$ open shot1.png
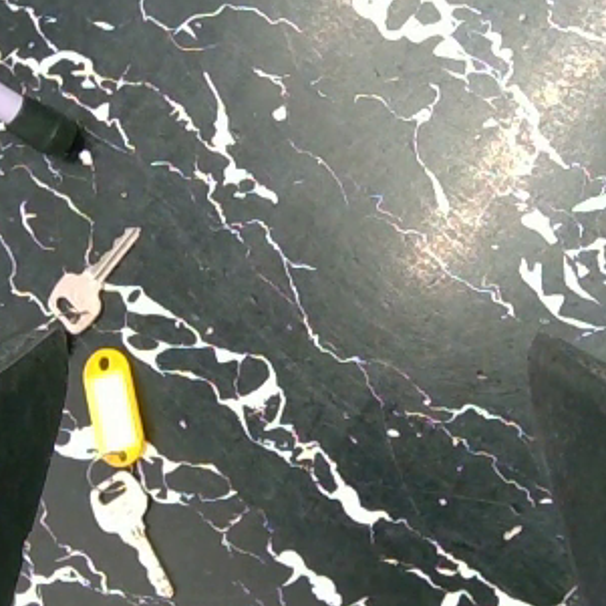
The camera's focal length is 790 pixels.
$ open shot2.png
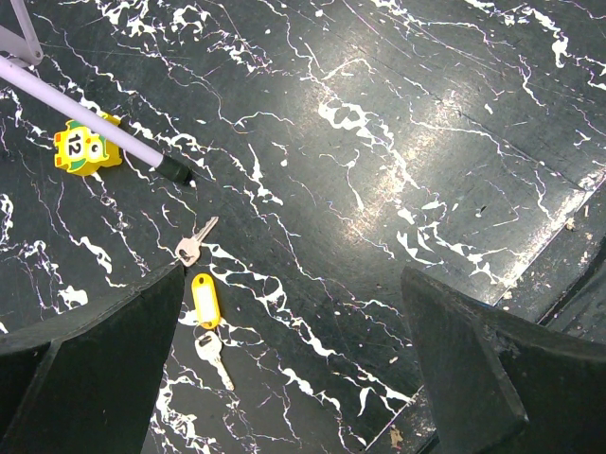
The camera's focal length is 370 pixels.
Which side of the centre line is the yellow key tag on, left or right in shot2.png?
left
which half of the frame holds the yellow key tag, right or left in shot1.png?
left
